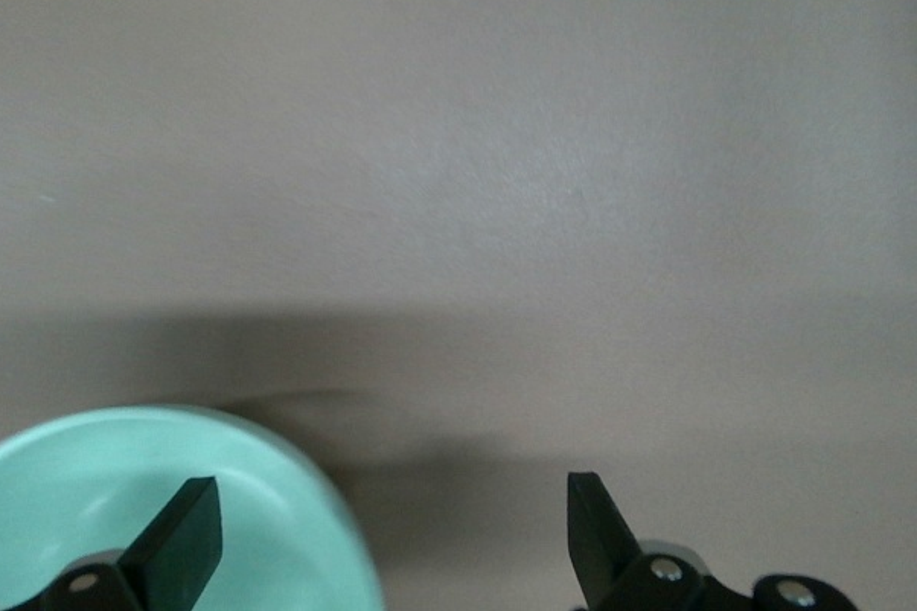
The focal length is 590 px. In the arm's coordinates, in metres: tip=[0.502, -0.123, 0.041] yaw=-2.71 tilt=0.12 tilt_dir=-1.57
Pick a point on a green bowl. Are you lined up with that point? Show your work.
Green bowl: at (66, 491)
Where the gripper would land: (395, 442)
Error right in the picture: about -0.104 m
Error up in the picture: about -0.007 m
Picture right, in the arm's axes = (cos(yaw), sin(yaw)) = (cos(-2.71), sin(-2.71)) = (-0.908, -0.418)
Picture up, in the arm's axes = (-sin(yaw), cos(yaw)) = (0.418, -0.908)
Move = error right * picture right + error up * picture up = -0.104 * (-0.908, -0.418) + (-0.007) * (0.418, -0.908) = (0.092, 0.050) m
Target = tip + move = (0.502, -0.123) + (0.092, 0.050) = (0.594, -0.073) m
Distance to move = sqrt(0.092^2 + 0.050^2) = 0.105 m
Lined up (within 0.02 m)? 0.105 >= 0.02, so no
